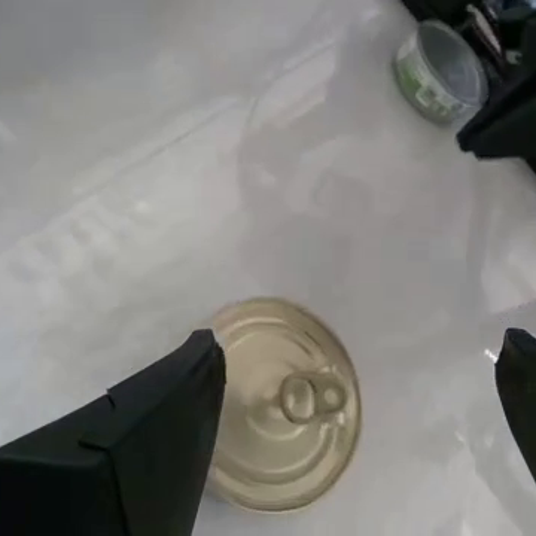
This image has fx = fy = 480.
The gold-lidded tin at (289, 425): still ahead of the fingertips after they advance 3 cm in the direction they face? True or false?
true
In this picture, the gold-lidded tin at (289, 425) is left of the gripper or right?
left
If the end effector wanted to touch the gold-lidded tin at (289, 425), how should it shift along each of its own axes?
2.1 cm left / 7.0 cm down / 6.6 cm forward
